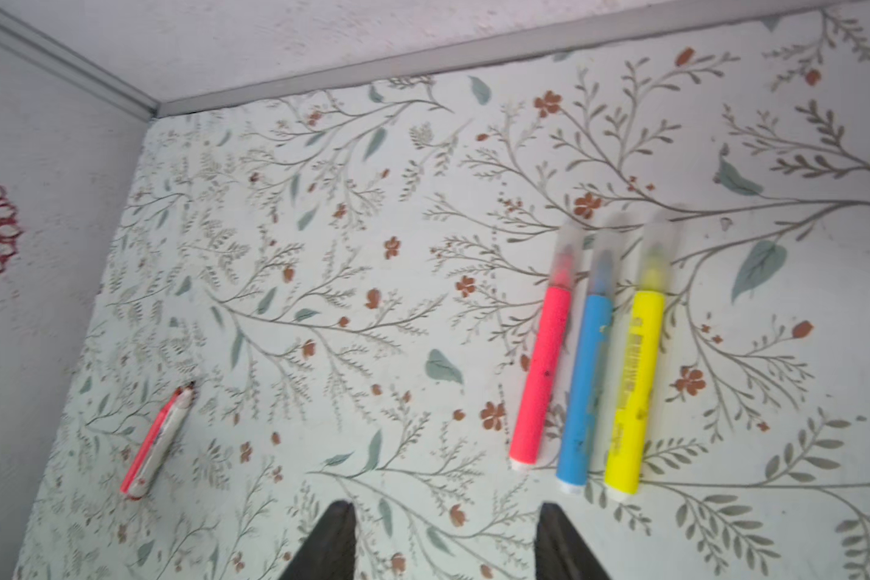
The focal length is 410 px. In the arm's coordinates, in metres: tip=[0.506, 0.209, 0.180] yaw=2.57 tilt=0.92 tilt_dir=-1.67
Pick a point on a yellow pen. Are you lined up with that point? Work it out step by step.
Yellow pen: at (625, 456)
Going straight down, the gripper lands at: (578, 476)
Offset right in the picture ≈ 0.024 m
Offset up in the picture ≈ 0.009 m
Picture right, in the arm's axes = (cos(yaw), sin(yaw)) = (cos(2.57), sin(2.57)) = (-0.841, 0.541)
Picture up, in the arm's axes = (-sin(yaw), cos(yaw)) = (-0.541, -0.841)
Move = offset right × picture right + offset up × picture up = 0.024 × (-0.841, 0.541) + 0.009 × (-0.541, -0.841) = (-0.025, 0.005) m
Target = tip + move = (0.506, 0.209) + (-0.025, 0.005) = (0.481, 0.214) m
Length of the move = √((-0.025)² + 0.005²) = 0.025 m
Lined up (within 0.02 m)? 0.025 ≥ 0.02, so no
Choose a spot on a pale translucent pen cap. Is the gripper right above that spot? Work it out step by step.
Pale translucent pen cap: at (662, 233)
Going straight down, the gripper lands at: (578, 476)
Offset right in the picture ≈ 0.056 m
Offset up in the picture ≈ 0.117 m
Picture right, in the arm's axes = (cos(yaw), sin(yaw)) = (cos(2.57), sin(2.57)) = (-0.841, 0.541)
Picture up, in the arm's axes = (-sin(yaw), cos(yaw)) = (-0.541, -0.841)
Move = offset right × picture right + offset up × picture up = 0.056 × (-0.841, 0.541) + 0.117 × (-0.541, -0.841) = (-0.110, -0.068) m
Target = tip + move = (0.506, 0.209) + (-0.110, -0.068) = (0.396, 0.141) m
Length of the move = √((-0.110)² + (-0.068)²) = 0.129 m
Lined up (within 0.02 m)? 0.129 ≥ 0.02, so no
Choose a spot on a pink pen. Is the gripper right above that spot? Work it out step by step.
Pink pen: at (568, 248)
Going straight down, the gripper lands at: (578, 476)
Offset right in the picture ≈ 0.008 m (measured in the arm's xy plane; from this camera angle, the point appears left of the landing spot)
Offset up in the picture ≈ 0.116 m
Picture right, in the arm's axes = (cos(yaw), sin(yaw)) = (cos(2.57), sin(2.57)) = (-0.841, 0.541)
Picture up, in the arm's axes = (-sin(yaw), cos(yaw)) = (-0.541, -0.841)
Move = offset right × picture right + offset up × picture up = 0.008 × (-0.841, 0.541) + 0.116 × (-0.541, -0.841) = (-0.069, -0.093) m
Target = tip + move = (0.506, 0.209) + (-0.069, -0.093) = (0.437, 0.116) m
Length of the move = √((-0.069)² + (-0.093)²) = 0.116 m
Lined up (within 0.02 m)? 0.116 ≥ 0.02, so no
